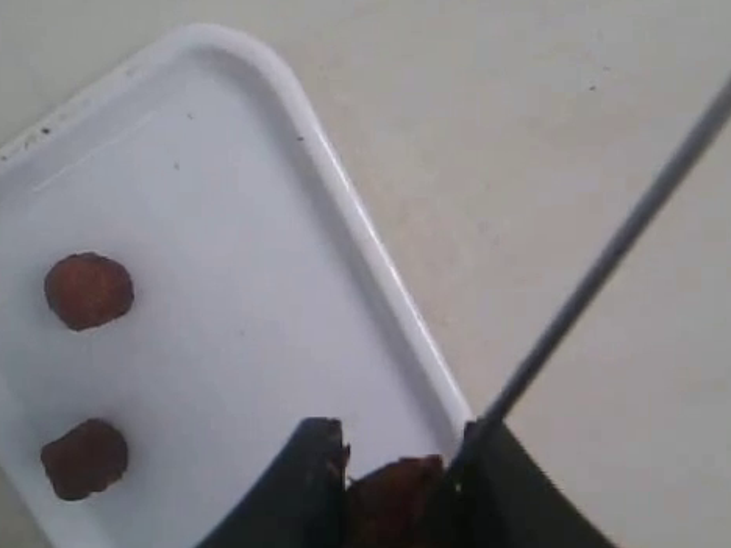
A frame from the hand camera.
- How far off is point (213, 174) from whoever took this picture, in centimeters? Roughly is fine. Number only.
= 24
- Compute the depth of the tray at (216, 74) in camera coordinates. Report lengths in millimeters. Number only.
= 223
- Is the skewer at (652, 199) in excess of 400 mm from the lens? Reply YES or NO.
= NO
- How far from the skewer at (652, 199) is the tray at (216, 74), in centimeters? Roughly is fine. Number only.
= 13
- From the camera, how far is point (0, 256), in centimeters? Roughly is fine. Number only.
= 28
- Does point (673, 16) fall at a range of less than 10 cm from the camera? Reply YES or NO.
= NO
